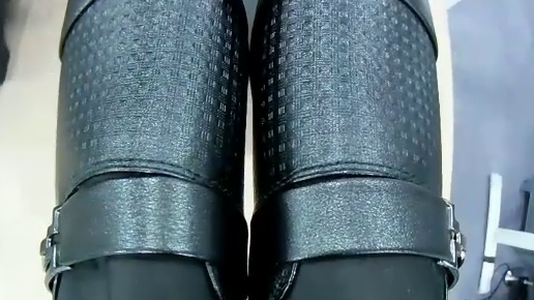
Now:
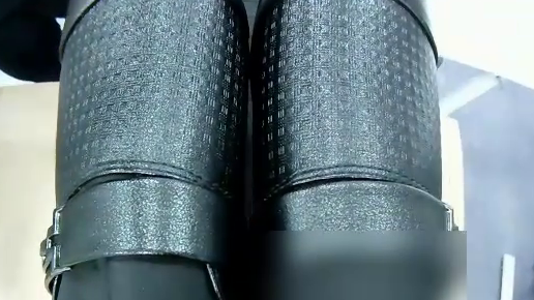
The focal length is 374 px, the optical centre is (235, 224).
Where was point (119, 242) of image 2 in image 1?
moved
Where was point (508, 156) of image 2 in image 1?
[496, 83]
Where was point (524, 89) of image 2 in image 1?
[513, 26]
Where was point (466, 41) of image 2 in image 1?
out of view
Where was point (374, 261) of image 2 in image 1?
moved
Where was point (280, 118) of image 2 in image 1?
moved
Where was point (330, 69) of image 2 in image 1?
moved
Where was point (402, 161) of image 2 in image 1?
moved
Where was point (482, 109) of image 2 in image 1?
[472, 37]
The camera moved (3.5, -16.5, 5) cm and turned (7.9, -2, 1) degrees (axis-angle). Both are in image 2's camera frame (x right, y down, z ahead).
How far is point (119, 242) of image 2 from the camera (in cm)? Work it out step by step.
Same point in image 1: it moved, so can't triangulate
Depth ≈ 9.7 cm
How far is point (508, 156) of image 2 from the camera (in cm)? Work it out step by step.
Same point in image 1: (496, 83)
Lens distortion: too large to triangulate
Depth ≈ 116.0 cm
